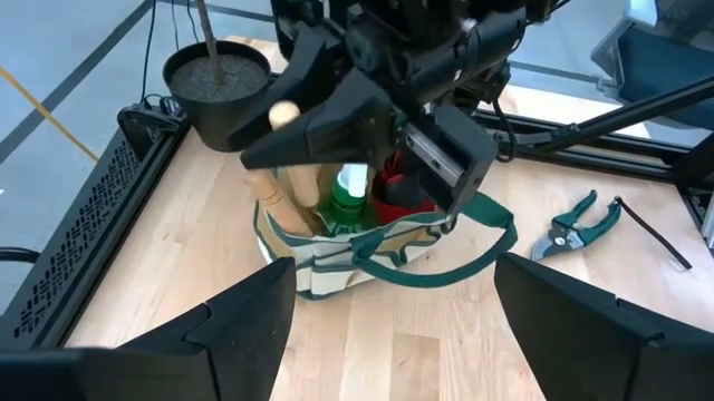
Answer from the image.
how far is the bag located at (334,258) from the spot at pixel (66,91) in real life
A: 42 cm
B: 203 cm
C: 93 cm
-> B
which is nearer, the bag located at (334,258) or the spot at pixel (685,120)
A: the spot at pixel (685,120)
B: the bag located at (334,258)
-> B
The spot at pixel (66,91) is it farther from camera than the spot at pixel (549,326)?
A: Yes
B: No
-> A
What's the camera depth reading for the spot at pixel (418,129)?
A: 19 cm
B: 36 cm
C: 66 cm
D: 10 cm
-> A
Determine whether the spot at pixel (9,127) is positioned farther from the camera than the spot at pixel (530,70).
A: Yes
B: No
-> B
